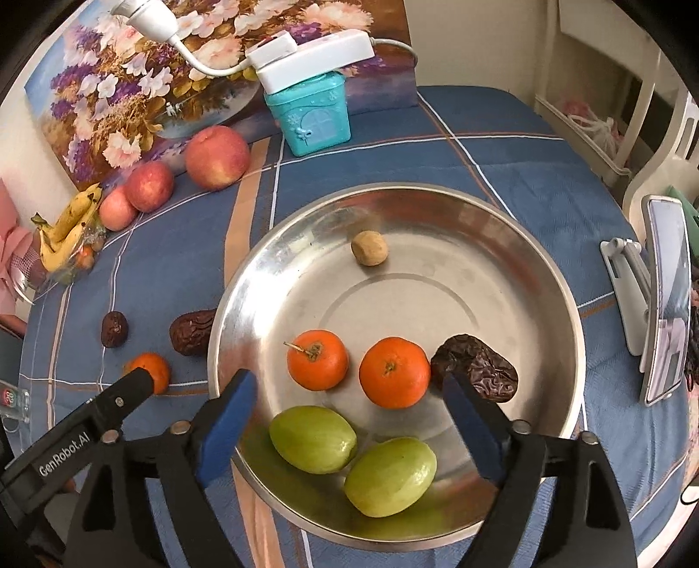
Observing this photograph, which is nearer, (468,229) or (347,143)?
(468,229)

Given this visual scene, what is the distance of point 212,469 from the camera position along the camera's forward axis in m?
0.062

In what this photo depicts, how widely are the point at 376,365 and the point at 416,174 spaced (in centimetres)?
18.2

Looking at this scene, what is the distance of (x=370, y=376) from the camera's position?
5.25 inches

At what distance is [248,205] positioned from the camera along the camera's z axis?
9.34 inches

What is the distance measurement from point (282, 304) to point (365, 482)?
0.425 feet

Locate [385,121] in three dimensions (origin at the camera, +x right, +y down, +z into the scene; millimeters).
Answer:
(45, -220, 274)

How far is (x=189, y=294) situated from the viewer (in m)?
0.210

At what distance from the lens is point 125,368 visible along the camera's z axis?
17.3cm

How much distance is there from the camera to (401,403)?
12.8 centimetres

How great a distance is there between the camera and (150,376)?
13.3cm

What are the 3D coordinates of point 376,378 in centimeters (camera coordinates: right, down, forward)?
(1.4, 4.0, 13.1)

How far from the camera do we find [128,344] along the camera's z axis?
20.5 cm

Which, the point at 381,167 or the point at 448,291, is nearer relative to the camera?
the point at 448,291

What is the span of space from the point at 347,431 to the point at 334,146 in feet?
0.910

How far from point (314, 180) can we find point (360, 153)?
0.060 meters

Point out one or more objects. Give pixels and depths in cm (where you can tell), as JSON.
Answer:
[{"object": "steel plate", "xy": [516, 245], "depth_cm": 15.2}, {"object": "small brown fruit", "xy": [369, 248], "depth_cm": 17.7}, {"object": "stand", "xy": [628, 300]}, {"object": "date", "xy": [476, 366], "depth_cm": 12.2}]

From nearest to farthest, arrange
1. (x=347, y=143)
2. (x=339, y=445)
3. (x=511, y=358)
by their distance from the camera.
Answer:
1. (x=339, y=445)
2. (x=511, y=358)
3. (x=347, y=143)
